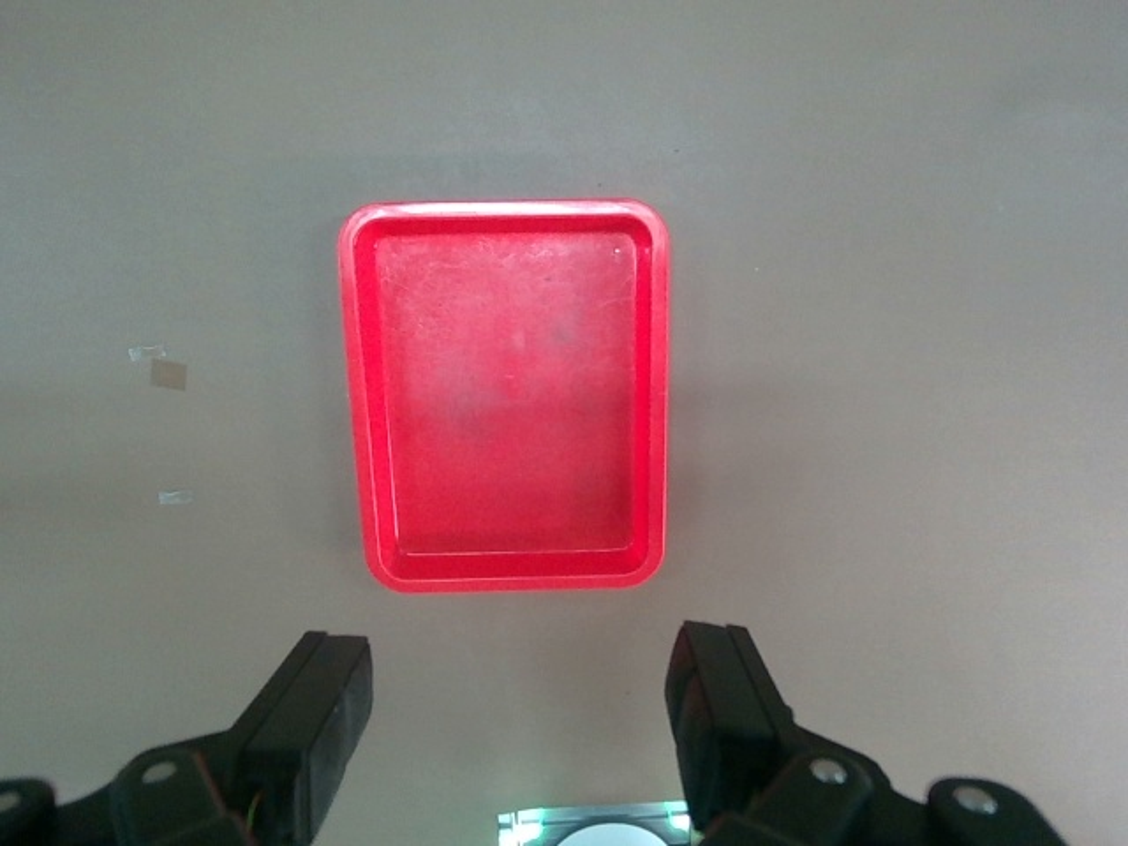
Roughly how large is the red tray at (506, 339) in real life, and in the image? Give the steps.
Actual size ≈ 33.1 cm
Edge pixels: (502, 203), (509, 587)
Size in pixels = √((509 - 502)² + (587 - 203)²) = 384 px
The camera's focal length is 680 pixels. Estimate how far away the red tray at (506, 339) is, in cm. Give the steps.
Distance = focal length · actual size / size in pixels = 680 · 33.1 / 384 = 58.6 cm
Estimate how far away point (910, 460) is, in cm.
62.3
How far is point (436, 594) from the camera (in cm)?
64.4
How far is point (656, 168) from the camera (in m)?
0.560
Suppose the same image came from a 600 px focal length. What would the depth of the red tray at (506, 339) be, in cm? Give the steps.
Distance = focal length · actual size / size in pixels = 600 · 33.1 / 384 = 51.7 cm
